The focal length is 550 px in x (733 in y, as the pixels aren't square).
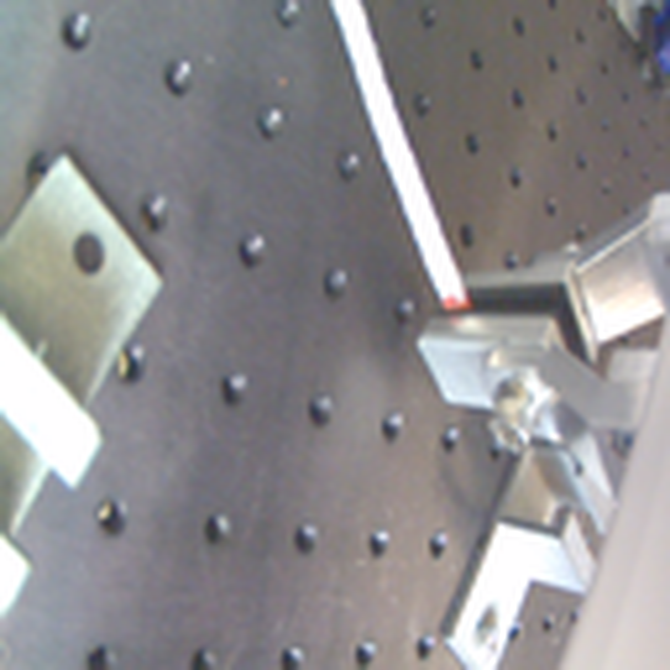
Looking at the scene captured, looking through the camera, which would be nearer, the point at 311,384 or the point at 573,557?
the point at 311,384

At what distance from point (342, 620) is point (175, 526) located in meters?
0.051

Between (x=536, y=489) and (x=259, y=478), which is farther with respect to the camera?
(x=536, y=489)

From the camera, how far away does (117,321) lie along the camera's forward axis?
0.103 meters

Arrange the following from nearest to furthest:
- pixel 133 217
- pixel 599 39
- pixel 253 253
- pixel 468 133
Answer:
1. pixel 133 217
2. pixel 253 253
3. pixel 468 133
4. pixel 599 39

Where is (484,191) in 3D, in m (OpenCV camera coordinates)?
(0.051, -0.036, 0.175)

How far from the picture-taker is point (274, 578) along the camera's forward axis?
12.6 centimetres

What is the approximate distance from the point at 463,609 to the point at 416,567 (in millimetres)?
24

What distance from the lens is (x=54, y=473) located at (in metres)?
0.096

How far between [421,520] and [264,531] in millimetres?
52

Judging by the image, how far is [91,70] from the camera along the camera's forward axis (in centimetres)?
10.2

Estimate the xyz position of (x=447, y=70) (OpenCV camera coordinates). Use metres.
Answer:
(0.038, -0.063, 0.166)

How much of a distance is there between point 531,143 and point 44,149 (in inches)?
6.56

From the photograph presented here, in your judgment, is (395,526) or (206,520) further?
(395,526)

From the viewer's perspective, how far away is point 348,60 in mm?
143

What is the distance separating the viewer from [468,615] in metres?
0.163

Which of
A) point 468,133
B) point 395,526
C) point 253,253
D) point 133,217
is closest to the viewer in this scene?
point 133,217

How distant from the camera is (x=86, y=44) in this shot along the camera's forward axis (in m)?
0.105

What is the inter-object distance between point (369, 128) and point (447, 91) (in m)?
0.037

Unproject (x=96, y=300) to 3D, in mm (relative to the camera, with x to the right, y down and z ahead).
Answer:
(-46, -5, 101)

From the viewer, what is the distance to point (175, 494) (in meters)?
0.112

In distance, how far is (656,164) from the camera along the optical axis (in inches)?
10.96

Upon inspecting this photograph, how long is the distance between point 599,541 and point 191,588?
190mm
